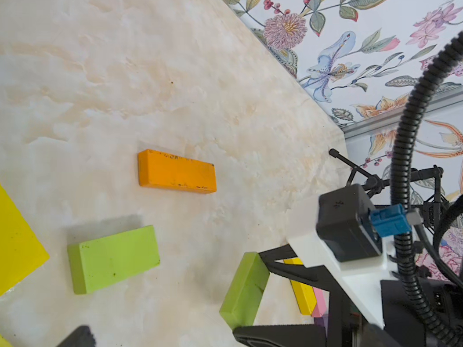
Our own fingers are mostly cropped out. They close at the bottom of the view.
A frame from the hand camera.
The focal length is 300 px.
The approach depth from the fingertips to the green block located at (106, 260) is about 0.089 metres.
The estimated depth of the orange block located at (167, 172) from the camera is 0.256 metres.
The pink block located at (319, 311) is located 0.392 metres from the end effector's fingertips.
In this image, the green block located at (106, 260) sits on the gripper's left.
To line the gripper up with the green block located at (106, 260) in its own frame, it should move 0.082 metres left and 0.047 metres down.
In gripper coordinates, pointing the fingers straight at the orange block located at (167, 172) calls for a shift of 0.053 metres left and 0.025 metres down.
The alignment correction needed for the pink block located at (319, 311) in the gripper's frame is 0.134 metres right and 0.277 metres down.
